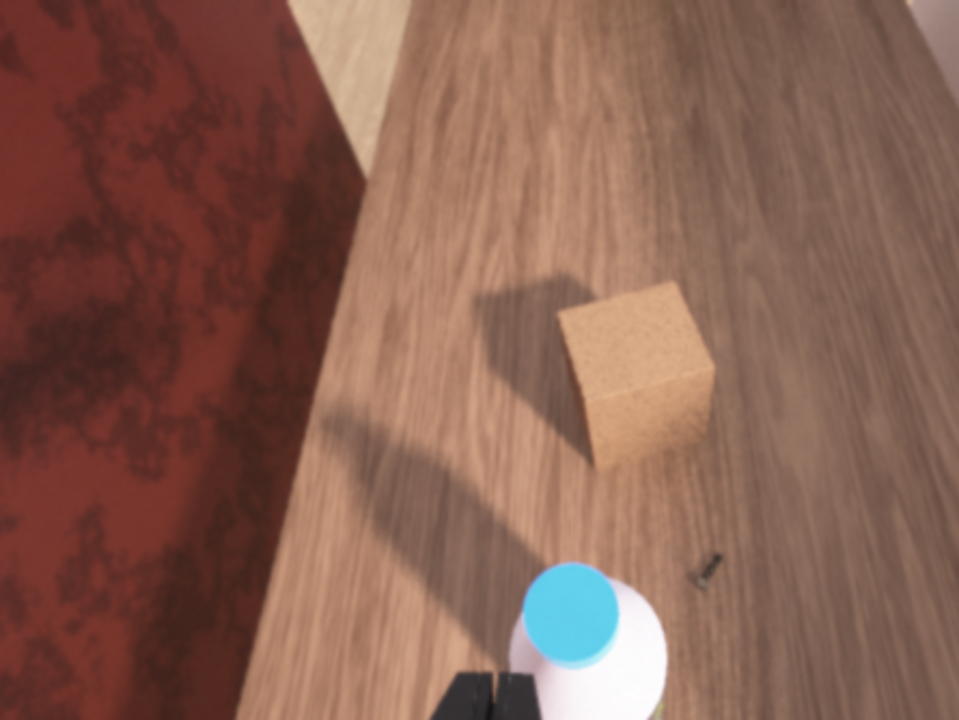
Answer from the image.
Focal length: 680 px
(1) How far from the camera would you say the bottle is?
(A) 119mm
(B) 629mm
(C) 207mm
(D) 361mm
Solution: C
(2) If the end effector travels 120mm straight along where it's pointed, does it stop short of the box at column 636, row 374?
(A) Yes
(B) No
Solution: A
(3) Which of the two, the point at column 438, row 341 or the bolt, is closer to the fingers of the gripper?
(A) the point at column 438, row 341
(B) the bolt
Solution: B
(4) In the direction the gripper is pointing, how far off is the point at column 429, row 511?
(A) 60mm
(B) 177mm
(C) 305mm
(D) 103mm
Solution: C
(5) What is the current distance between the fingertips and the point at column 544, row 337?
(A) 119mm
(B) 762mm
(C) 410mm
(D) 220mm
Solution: C
